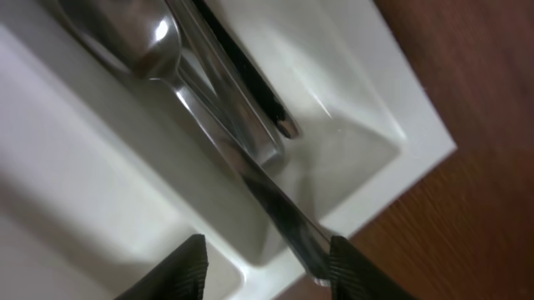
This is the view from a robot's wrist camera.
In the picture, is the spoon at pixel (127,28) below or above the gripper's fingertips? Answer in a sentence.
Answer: The spoon at pixel (127,28) appears above the gripper's fingertips in the picture.
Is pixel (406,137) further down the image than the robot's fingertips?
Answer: No.
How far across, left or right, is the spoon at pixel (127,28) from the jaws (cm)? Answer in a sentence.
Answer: I need to move sideways to line up with the spoon at pixel (127,28), and the move is 6.2 centimeters left.
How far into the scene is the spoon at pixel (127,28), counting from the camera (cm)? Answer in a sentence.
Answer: Along the camera's viewing axis, the spoon at pixel (127,28) is 12.1 centimeters out.
